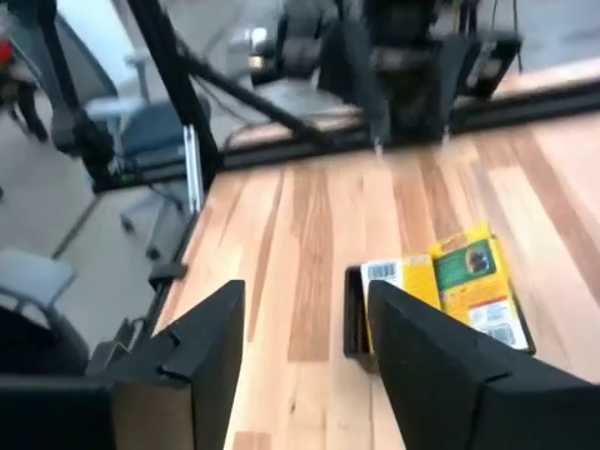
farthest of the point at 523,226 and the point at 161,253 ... the point at 161,253
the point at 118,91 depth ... 200.4 centimetres
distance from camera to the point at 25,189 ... 289.6 centimetres
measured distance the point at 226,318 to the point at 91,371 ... 42.4 centimetres
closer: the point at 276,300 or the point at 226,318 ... the point at 226,318
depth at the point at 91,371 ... 42.0 centimetres
